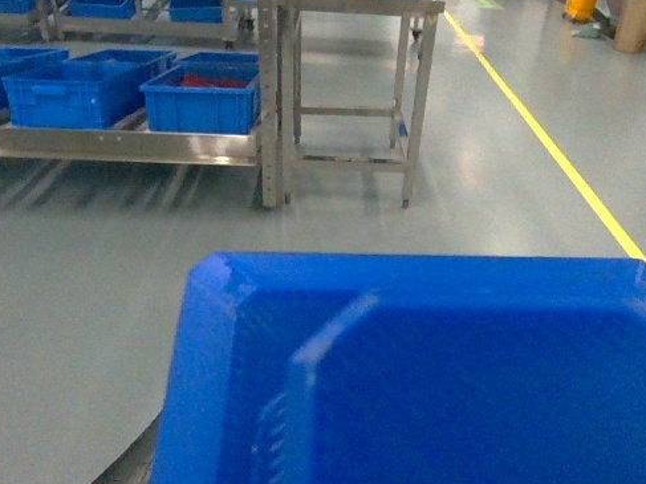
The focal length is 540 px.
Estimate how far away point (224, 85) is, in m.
2.081
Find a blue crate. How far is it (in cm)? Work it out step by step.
Pixel: (177, 109)
Edges: (146, 98), (256, 98)
Size in the image = 256 - 146 = 110 px
Physical size: about 35.0 cm
Distance from the camera = focal length * physical size / size in the image = 540 * 35.0 / 110 = 171.8 cm
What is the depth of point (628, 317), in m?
0.062
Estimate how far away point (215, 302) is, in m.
0.074
